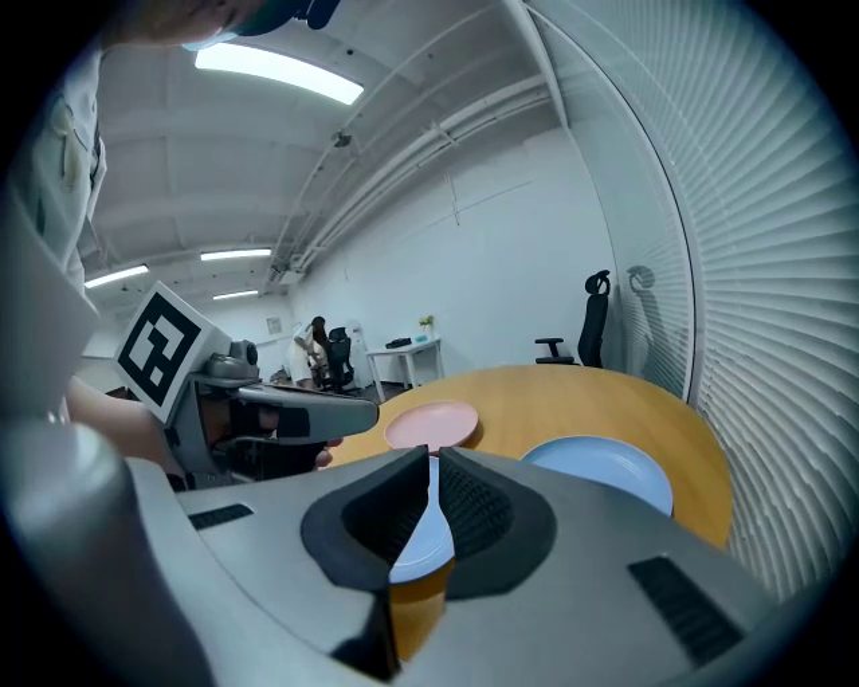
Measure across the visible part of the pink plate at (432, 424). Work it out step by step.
Physical size: about 26.0 cm
Edges: (387, 443), (477, 413)
Size in pixels = sqrt((477 - 387)^2 + (443 - 413)^2) = 95 px
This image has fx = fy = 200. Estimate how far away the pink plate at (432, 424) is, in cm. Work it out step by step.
Distance = focal length * physical size / size in pixels = 200 * 26.0 / 95 = 54.7 cm
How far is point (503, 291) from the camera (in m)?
2.04
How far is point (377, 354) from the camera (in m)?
2.63
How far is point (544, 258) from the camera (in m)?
1.71
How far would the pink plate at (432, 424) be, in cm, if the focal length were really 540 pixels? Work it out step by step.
Distance = focal length * physical size / size in pixels = 540 * 26.0 / 95 = 147.8 cm
